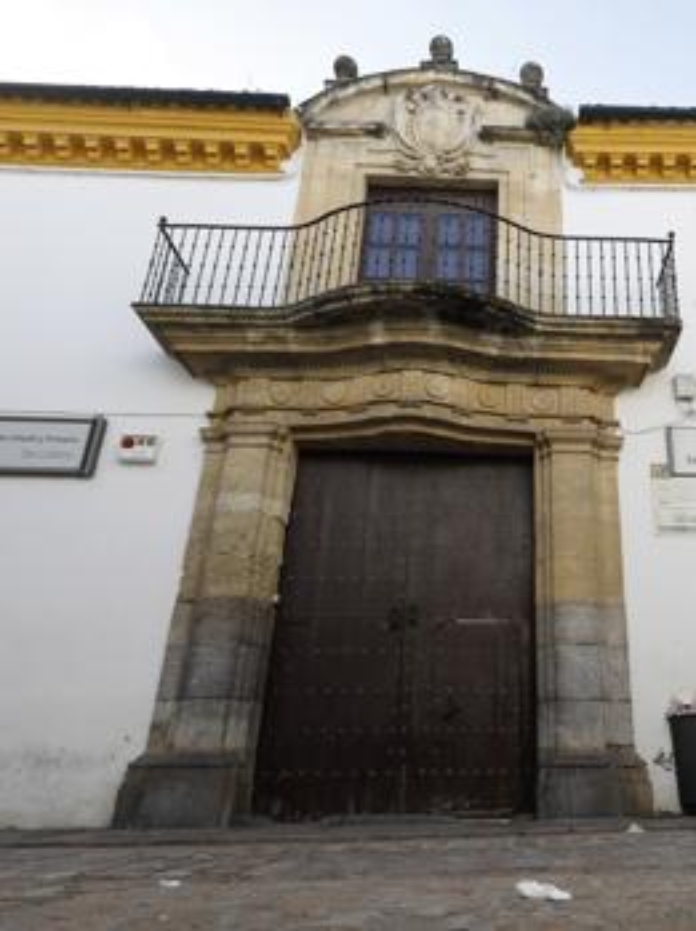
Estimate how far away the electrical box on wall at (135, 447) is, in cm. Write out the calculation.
Edge pixels: (116, 449), (159, 449)
True size ~ 34.7 cm
Size in pixels = 159 - 116 = 43 px
Focal length ~ 750 px
Depth = focal length * true size / size in pixels = 750 * 34.7 / 43 = 605.2 cm
